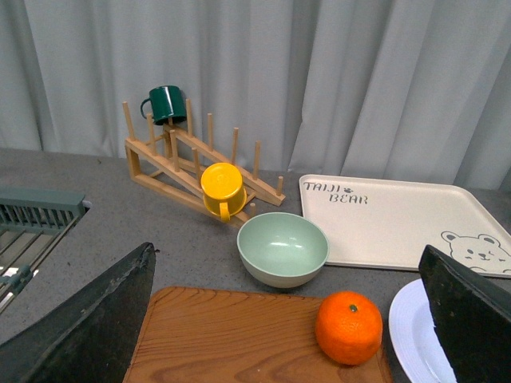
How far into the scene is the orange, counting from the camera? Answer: 14 inches
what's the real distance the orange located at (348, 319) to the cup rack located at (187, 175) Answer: 15 inches
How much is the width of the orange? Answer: 3 inches
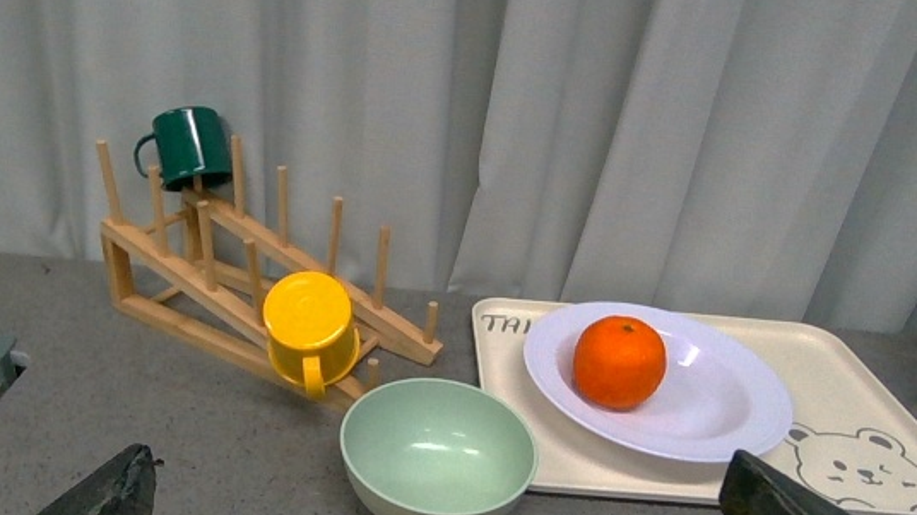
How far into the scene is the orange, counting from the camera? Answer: 22 inches
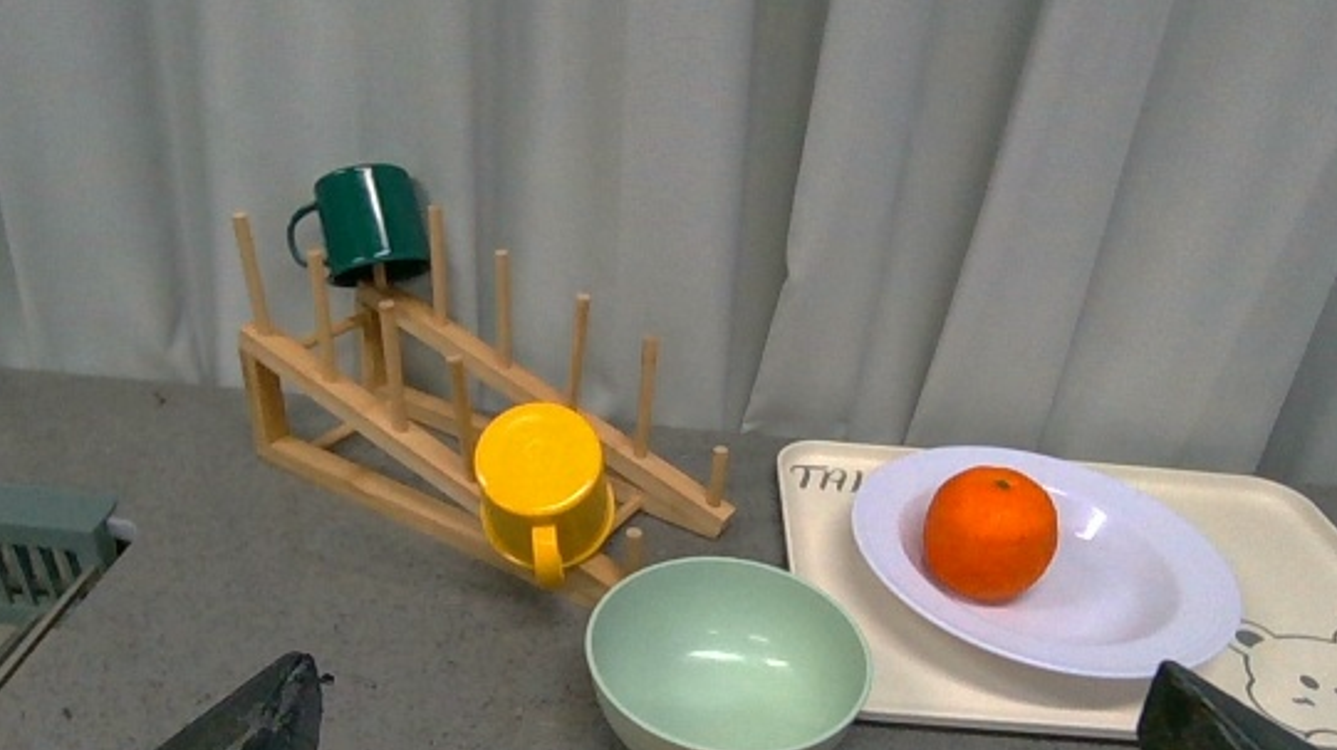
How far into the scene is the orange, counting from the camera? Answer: 22 inches
